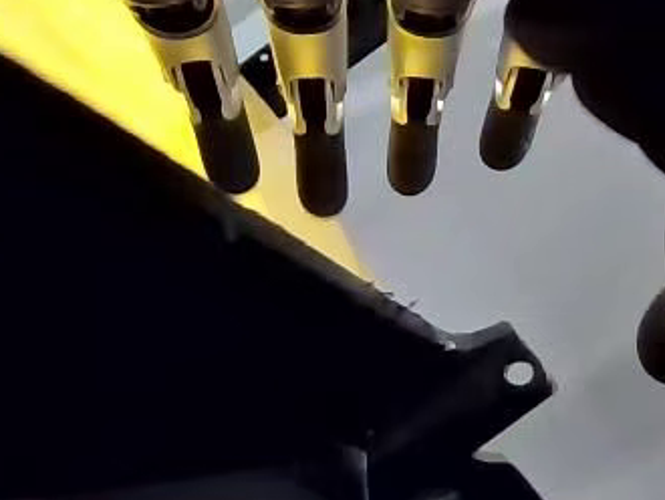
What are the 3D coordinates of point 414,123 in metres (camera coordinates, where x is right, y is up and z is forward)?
(0.020, 0.030, 0.145)

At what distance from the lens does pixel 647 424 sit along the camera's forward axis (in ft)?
1.801

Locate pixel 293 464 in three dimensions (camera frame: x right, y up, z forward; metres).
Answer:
(-0.006, -0.037, 0.108)

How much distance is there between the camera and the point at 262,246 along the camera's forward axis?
9.5 centimetres

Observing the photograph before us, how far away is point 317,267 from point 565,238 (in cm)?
59.2

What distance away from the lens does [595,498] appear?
0.547 meters

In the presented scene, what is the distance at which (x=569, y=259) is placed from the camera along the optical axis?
2.095 feet

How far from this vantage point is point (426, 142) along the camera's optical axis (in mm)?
152

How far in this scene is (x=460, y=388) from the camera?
16.1 centimetres

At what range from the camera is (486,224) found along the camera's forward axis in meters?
0.696

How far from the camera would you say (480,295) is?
66.7cm

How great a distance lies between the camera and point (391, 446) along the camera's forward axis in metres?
0.160

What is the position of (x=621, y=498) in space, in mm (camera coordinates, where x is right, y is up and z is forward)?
(271, -236, 537)
